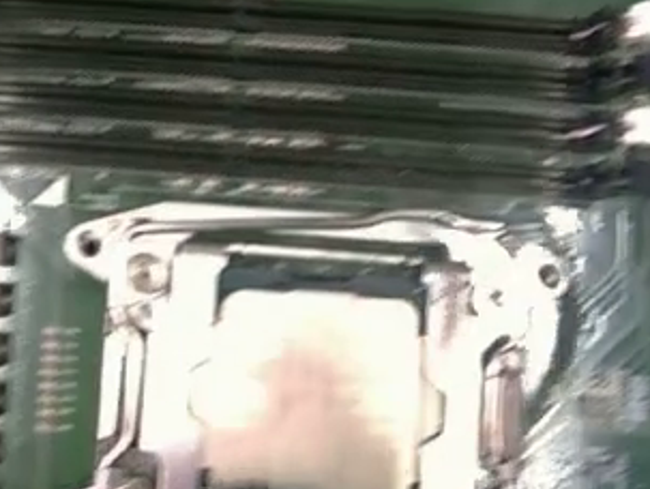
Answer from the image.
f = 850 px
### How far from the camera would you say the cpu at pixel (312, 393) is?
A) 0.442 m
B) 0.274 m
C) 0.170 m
C

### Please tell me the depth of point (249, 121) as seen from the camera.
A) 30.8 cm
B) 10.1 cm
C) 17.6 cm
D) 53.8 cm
C

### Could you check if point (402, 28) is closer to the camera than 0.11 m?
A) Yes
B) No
B

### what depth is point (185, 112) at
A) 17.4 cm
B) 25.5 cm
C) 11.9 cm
A

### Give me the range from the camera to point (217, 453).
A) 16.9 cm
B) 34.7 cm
A

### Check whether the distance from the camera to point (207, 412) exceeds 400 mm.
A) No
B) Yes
A

